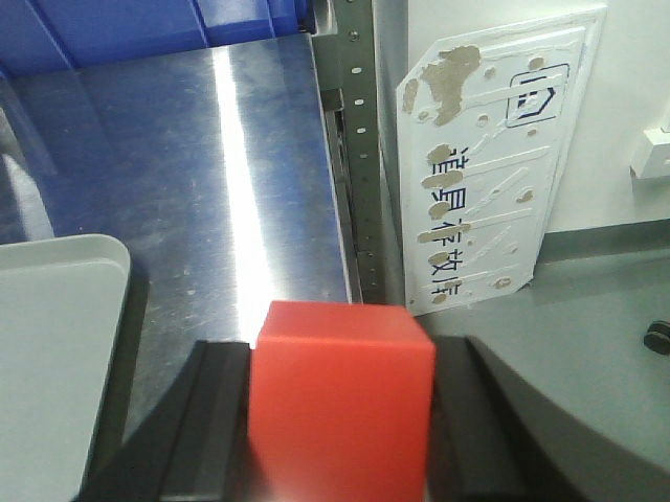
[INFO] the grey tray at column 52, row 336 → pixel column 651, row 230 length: 47.5 in.
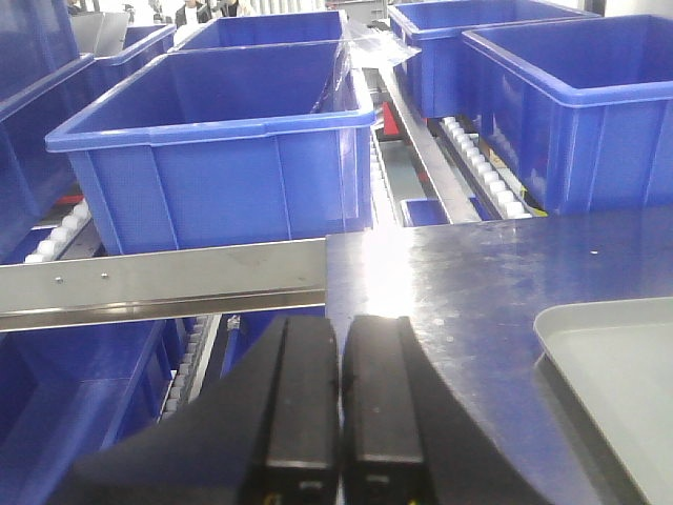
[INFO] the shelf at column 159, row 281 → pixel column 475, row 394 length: 17.5 in.
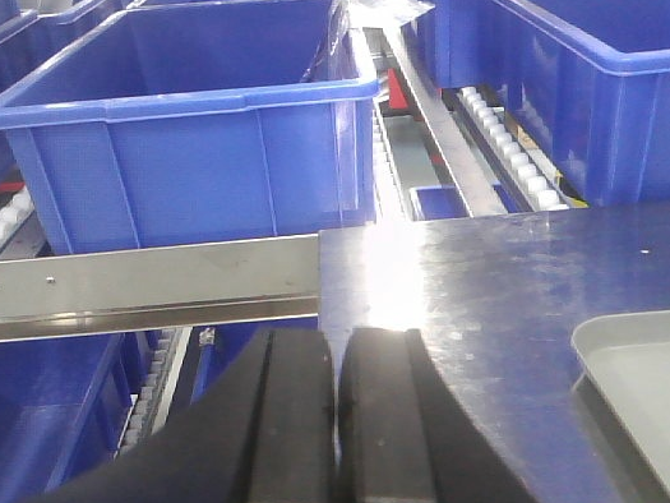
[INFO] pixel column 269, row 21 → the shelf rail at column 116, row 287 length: 18.8 in.
